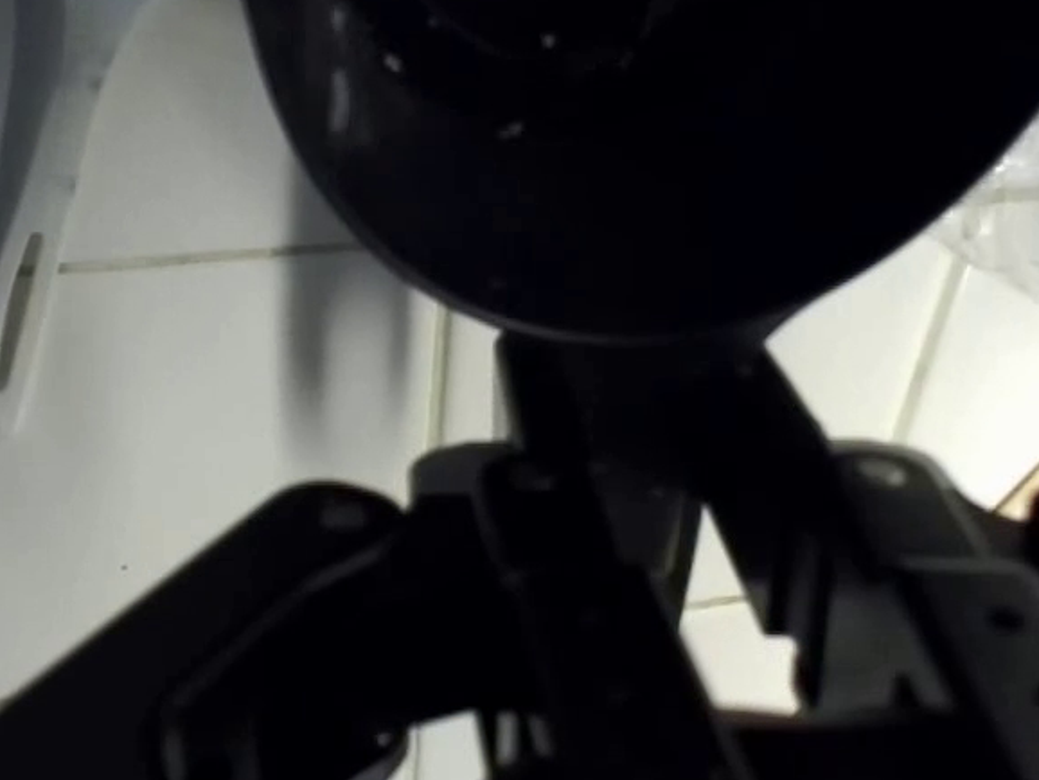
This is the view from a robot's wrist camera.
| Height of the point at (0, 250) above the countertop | 0 mm. |
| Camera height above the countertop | 201 mm. |
